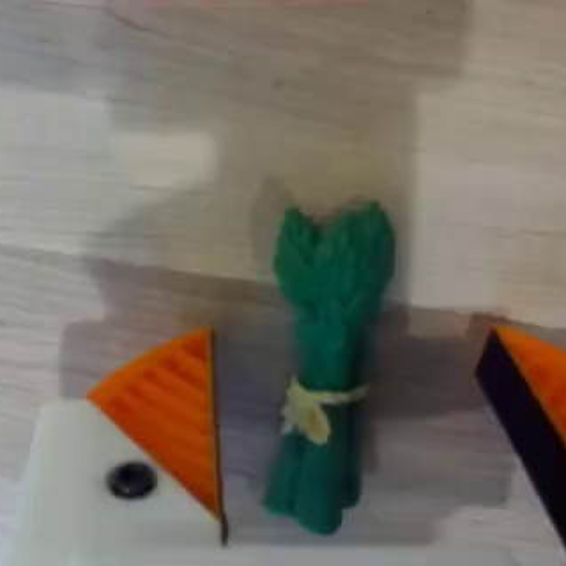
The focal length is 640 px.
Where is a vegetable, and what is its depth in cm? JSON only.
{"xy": [329, 361], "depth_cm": 18.3}
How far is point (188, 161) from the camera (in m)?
0.19
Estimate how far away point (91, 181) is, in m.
0.19
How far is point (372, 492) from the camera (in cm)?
22.0
